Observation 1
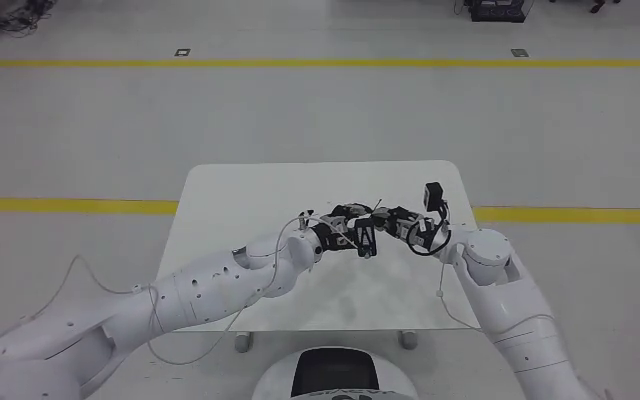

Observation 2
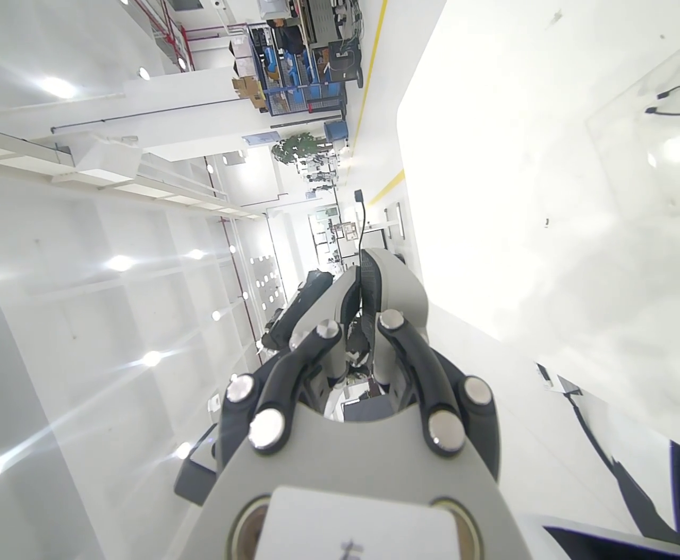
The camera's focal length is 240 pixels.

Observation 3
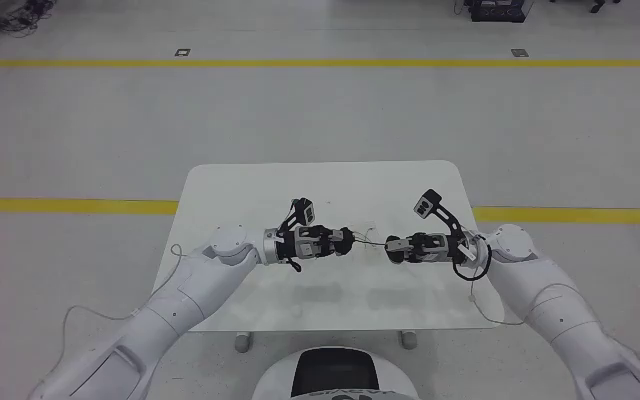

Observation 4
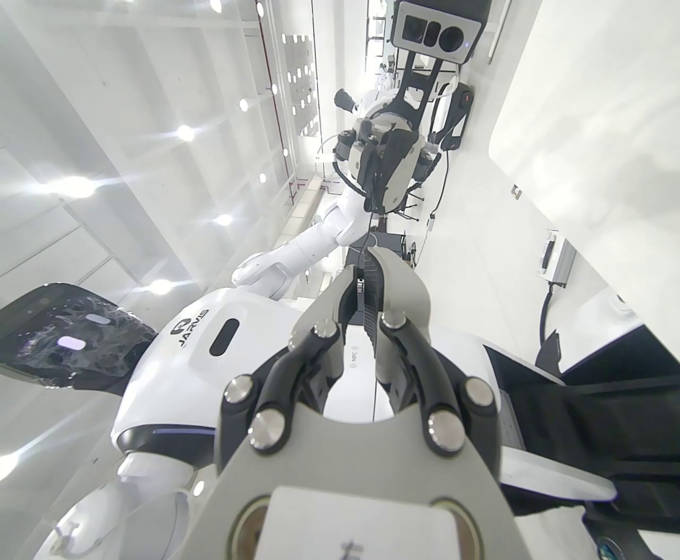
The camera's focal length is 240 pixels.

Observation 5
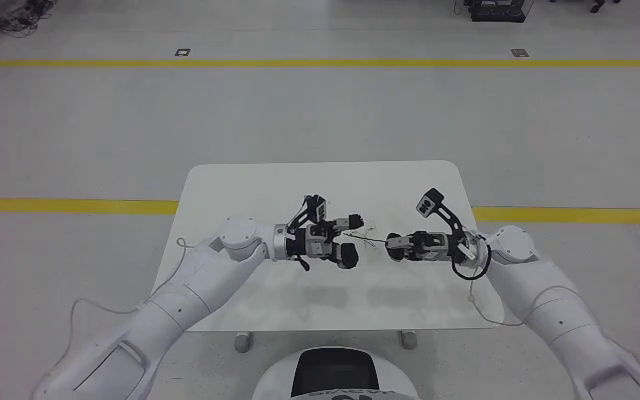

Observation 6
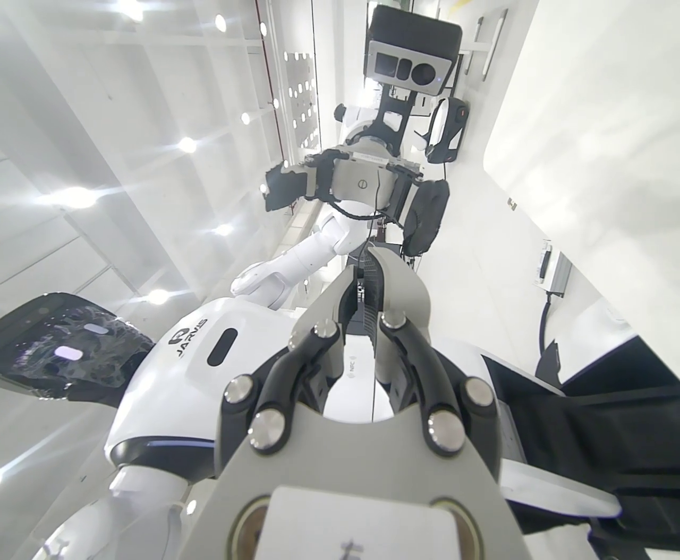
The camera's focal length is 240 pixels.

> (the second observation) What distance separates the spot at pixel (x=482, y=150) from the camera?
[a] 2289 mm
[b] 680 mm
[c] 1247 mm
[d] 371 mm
d
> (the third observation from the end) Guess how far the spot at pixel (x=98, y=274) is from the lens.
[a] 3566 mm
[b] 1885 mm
a
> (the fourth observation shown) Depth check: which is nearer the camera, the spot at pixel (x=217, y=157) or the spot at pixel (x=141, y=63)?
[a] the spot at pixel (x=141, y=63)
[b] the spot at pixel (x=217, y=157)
a
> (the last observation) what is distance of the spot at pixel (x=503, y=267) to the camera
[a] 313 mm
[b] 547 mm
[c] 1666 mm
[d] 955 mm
c
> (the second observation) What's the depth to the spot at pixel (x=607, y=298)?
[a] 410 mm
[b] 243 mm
b
